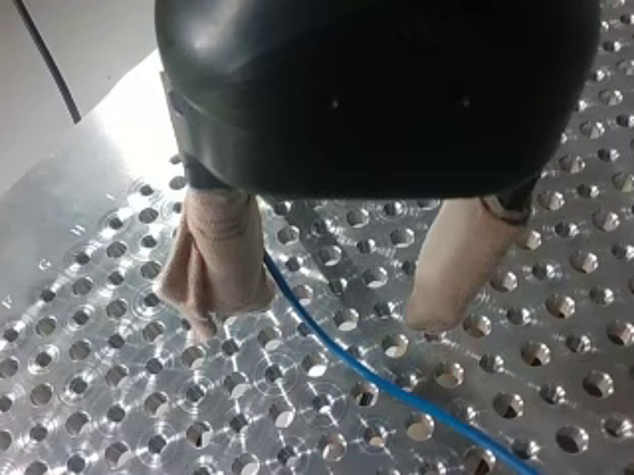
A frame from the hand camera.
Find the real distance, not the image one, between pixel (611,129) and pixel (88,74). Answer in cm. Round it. 136 cm
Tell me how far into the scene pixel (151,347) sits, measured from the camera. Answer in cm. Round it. 22 cm
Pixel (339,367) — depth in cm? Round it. 20 cm
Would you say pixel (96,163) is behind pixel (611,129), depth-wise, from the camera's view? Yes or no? Yes
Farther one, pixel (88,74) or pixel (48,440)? Pixel (88,74)
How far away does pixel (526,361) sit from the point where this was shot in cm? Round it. 20 cm
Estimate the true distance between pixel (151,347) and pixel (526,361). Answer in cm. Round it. 13 cm
